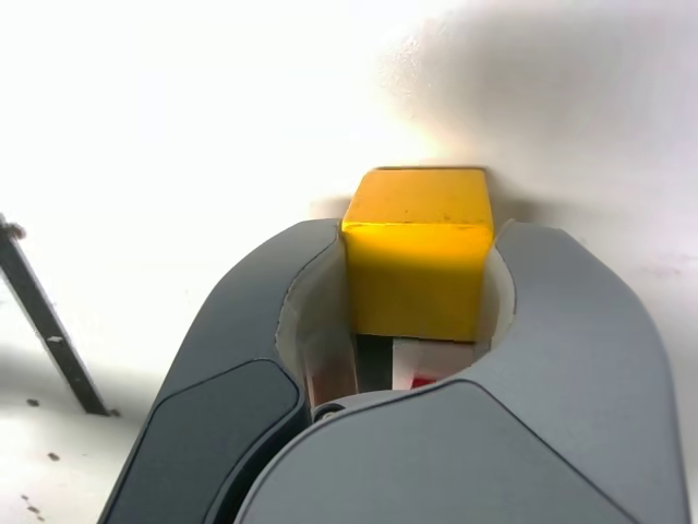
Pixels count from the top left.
<question>Tell me how far it is between the surface at (x=94, y=313) and the surface at (x=154, y=342). In mm, please.</question>
<answer>35 millimeters</answer>
<question>Taking depth into account, what's the distance between the surface at (x=636, y=222) and the surface at (x=469, y=226)? In mm, please.</question>
<answer>85 millimeters</answer>
<question>closer one? the surface at (x=636, y=222) / the surface at (x=177, y=281)</question>
<answer>the surface at (x=636, y=222)</answer>
<question>330 millimeters — is the surface at (x=144, y=49) closer than that to the camera?</question>
<answer>yes</answer>
